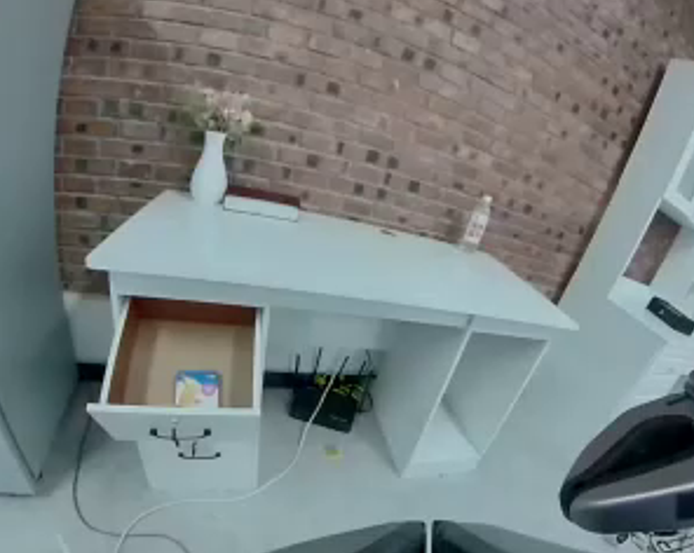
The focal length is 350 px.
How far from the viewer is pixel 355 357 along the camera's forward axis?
1.543 m

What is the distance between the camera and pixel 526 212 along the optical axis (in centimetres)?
153.2

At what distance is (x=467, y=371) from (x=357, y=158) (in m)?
0.956

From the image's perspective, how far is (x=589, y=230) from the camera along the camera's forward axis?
1637mm

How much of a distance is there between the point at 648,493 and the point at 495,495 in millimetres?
1408

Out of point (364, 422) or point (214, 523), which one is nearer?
point (214, 523)

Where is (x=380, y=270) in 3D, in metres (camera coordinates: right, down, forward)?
(0.094, -0.018, 1.005)

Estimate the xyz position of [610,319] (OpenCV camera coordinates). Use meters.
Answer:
(1.253, 0.165, 1.385)

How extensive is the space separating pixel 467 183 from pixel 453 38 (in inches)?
22.32

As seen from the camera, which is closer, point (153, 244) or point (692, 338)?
point (153, 244)

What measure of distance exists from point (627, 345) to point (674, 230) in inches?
41.32

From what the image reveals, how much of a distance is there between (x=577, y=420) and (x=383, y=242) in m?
1.354

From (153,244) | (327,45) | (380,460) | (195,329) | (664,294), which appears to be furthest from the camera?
(664,294)

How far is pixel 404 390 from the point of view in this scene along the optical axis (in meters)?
1.285

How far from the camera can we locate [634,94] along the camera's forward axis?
1.346m

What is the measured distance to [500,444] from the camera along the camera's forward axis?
4.850 ft

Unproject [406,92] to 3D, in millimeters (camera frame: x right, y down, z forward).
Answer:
(192, -677, 1252)

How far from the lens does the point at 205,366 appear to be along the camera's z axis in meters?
0.843

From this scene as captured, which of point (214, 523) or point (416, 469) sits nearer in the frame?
point (214, 523)

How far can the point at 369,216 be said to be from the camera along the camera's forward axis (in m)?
1.421

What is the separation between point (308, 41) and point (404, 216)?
726 millimetres

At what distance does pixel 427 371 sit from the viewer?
3.703ft

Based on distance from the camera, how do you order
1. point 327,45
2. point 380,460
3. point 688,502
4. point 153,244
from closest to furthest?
point 688,502 < point 153,244 < point 327,45 < point 380,460
